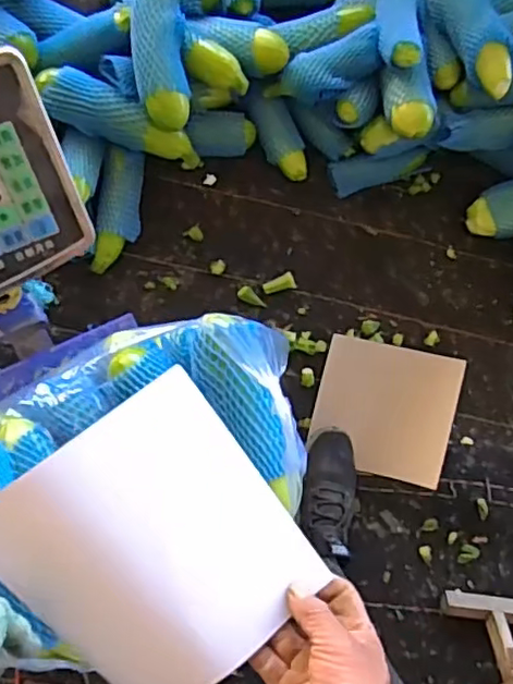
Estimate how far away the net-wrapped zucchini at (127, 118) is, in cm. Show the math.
Opposite edges: (35, 82), (199, 158)
Actual span ~ 26.4 cm
Span in pixels = sqrt((199 - 35)**2 + (158 - 82)**2) = 181 px
Focal length ~ 660 px
Depth = focal length * actual span / span in pixels = 660 * 26.4 / 181 = 96.3 cm
